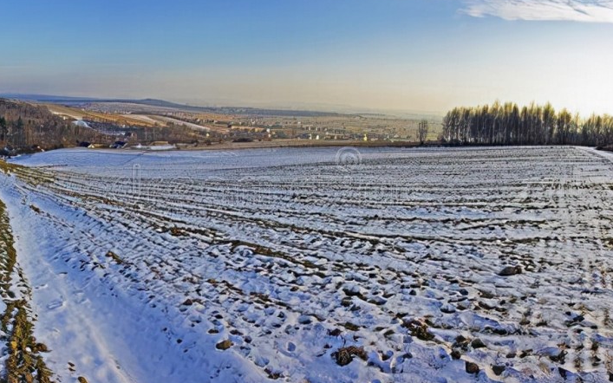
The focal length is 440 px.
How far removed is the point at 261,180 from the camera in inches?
1417

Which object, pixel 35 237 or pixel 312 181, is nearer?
pixel 35 237

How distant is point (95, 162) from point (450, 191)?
67349mm

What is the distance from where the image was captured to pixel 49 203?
26.2 m

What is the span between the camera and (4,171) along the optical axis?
5003cm

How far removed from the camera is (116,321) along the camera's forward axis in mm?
9940

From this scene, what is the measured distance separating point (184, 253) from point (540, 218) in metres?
13.9

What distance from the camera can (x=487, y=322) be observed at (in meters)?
8.96

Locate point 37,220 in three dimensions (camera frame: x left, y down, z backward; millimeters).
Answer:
(13041, 1418, -20812)

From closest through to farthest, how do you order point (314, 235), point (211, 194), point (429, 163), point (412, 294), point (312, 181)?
point (412, 294)
point (314, 235)
point (211, 194)
point (312, 181)
point (429, 163)

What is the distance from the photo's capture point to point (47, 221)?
20.6 m

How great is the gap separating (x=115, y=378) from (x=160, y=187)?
2694 centimetres

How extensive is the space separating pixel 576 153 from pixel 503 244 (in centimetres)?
6150

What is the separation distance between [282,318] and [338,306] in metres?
1.32

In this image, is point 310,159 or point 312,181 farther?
point 310,159

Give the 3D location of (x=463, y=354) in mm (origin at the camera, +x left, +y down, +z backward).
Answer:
(-2666, 2793, -7889)

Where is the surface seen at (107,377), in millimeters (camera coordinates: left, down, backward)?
(3463, 3221, -7603)

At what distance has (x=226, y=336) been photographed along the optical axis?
884 centimetres

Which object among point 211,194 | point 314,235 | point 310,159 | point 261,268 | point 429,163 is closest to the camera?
point 261,268

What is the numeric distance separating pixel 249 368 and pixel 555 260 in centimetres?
942

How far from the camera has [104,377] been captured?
24.9ft

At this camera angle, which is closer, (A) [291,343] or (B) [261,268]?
(A) [291,343]

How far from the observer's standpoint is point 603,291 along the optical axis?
10391 millimetres
